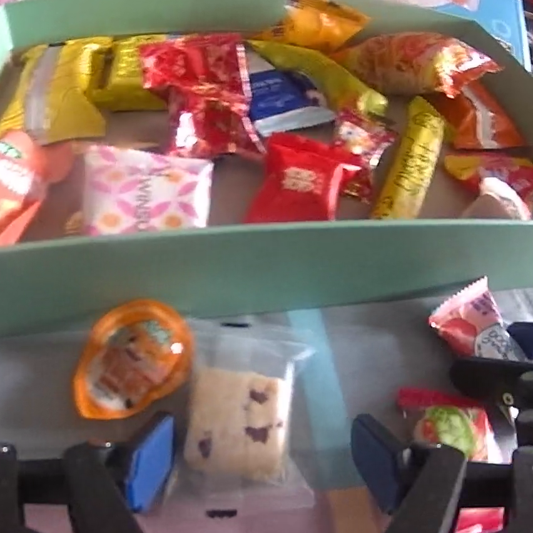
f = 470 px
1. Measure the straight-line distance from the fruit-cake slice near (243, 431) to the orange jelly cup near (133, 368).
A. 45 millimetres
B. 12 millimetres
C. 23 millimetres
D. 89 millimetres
A
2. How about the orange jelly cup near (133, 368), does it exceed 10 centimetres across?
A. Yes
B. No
B
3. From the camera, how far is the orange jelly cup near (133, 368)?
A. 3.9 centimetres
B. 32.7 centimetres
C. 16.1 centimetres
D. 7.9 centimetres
C
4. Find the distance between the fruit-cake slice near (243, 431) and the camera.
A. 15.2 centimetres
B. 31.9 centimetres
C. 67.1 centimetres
A
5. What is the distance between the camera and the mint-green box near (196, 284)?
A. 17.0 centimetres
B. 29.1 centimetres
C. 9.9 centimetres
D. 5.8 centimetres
A
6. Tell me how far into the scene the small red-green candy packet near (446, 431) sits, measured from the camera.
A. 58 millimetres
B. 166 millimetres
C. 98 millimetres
B
